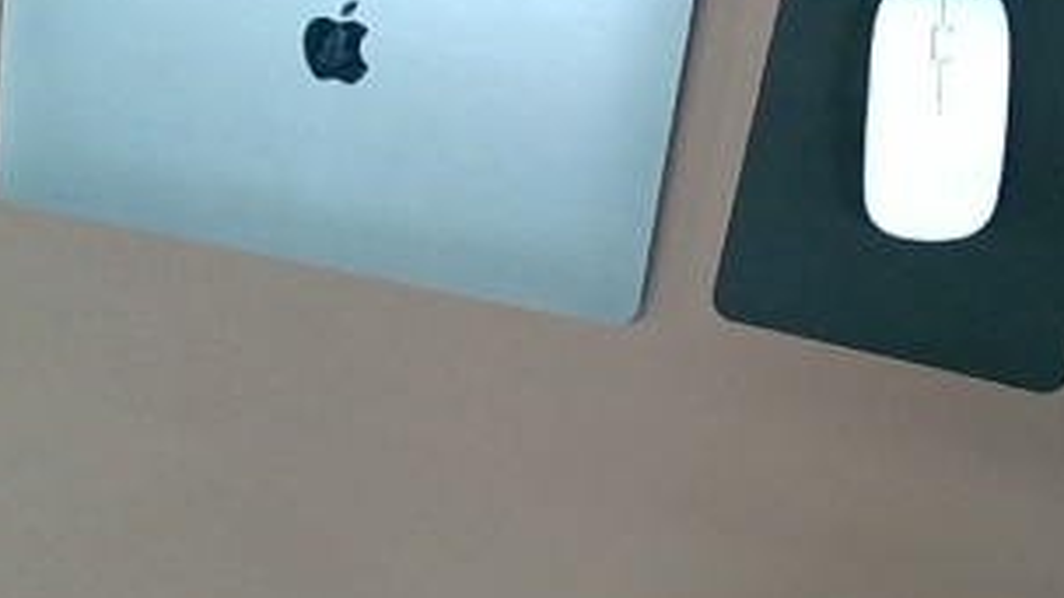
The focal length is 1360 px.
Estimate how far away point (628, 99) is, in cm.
58.9
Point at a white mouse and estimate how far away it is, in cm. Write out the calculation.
Location: (936, 148)
Edges: (870, 105), (1007, 112)
Span in the image = sqrt((1007 - 870)^2 + (112 - 105)^2) = 137 px
Physical span: about 5.6 cm
Depth = focal length * physical span / span in the image = 1360 * 5.6 / 137 = 55.6 cm
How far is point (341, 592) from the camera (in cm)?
65.9
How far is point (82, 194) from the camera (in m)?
0.62
